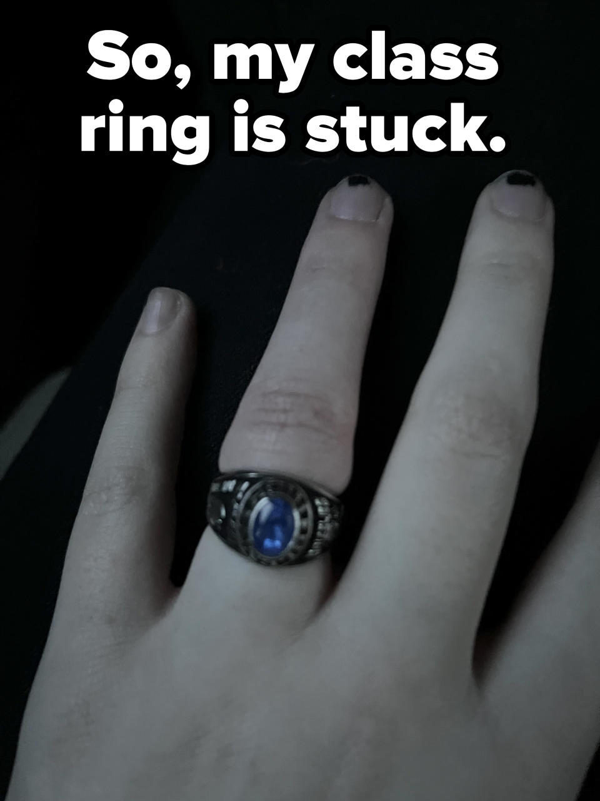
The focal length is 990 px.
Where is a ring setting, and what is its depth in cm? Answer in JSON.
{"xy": [272, 515], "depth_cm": 15.6}
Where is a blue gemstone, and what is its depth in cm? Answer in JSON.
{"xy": [273, 526], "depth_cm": 15.7}
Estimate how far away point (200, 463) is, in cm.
17.7
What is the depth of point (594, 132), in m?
0.171
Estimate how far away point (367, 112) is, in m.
0.184
